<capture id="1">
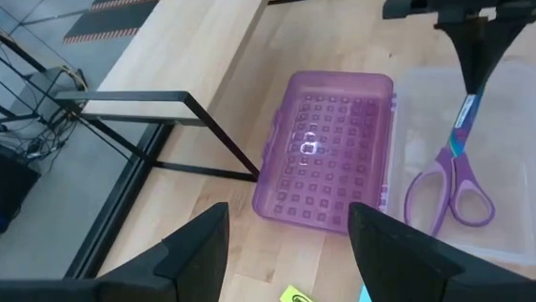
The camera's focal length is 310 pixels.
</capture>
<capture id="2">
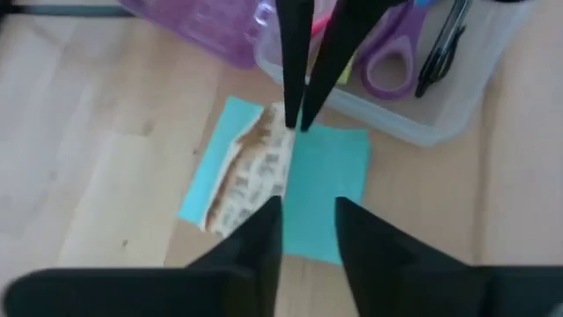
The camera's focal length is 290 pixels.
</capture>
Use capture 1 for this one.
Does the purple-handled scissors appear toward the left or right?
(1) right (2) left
1

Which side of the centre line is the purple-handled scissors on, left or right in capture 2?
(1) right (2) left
1

